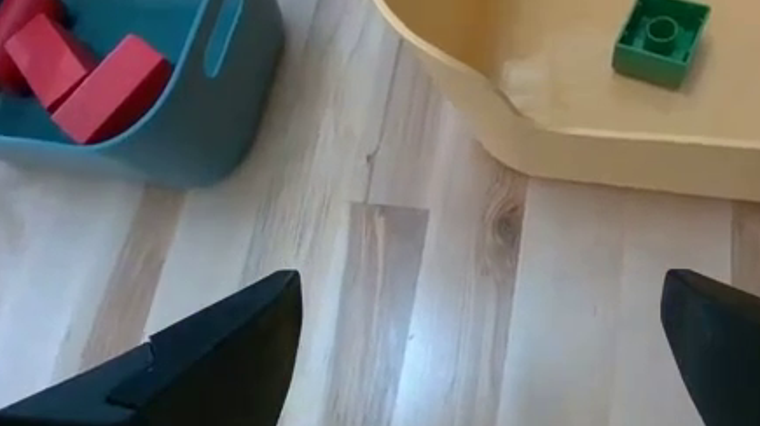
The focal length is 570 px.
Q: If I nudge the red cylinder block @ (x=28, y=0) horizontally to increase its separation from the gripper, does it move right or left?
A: left
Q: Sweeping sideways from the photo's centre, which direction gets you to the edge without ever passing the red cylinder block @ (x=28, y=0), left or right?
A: right
